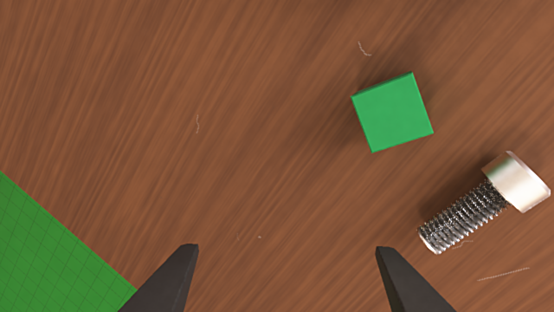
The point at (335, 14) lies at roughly 0.226 metres from the camera.
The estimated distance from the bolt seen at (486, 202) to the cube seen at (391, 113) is 0.073 metres.
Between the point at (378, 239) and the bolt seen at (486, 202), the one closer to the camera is the bolt seen at (486, 202).
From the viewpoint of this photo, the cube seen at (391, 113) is 0.198 metres away.
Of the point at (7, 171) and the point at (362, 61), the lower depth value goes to the point at (362, 61).
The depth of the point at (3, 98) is 0.328 metres.
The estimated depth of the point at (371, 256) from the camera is 0.257 metres.
